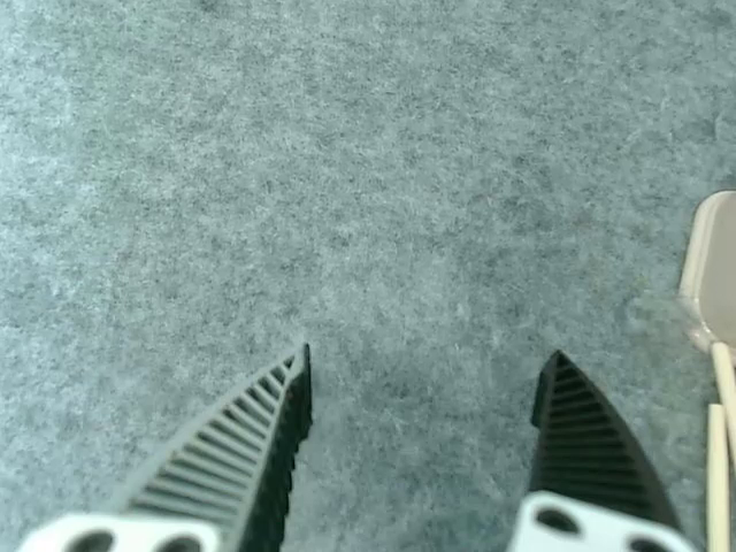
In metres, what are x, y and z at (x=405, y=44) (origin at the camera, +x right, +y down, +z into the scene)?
(0.020, -0.100, 0.228)

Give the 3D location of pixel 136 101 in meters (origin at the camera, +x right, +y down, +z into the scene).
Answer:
(-0.090, -0.069, 0.211)

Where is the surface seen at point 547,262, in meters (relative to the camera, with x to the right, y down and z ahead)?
(0.075, -0.004, 0.208)

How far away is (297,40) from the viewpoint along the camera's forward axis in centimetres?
22.4

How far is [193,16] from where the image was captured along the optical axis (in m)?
0.223

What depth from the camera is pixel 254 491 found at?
3.37 inches

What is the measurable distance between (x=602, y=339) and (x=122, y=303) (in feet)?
0.584

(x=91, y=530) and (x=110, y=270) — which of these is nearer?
(x=91, y=530)

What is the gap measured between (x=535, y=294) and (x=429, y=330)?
0.148 ft

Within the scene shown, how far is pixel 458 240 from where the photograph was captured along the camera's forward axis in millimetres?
207

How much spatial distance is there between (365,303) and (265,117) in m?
0.087

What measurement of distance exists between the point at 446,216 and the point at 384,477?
0.101 m

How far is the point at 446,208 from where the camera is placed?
0.690 ft

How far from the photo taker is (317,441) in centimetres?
18.0

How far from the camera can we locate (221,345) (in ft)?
0.606

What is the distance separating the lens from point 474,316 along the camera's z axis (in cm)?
19.8

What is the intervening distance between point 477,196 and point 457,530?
4.93 inches

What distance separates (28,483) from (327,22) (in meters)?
0.207

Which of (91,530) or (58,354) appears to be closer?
(91,530)

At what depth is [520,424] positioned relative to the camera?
0.188 meters
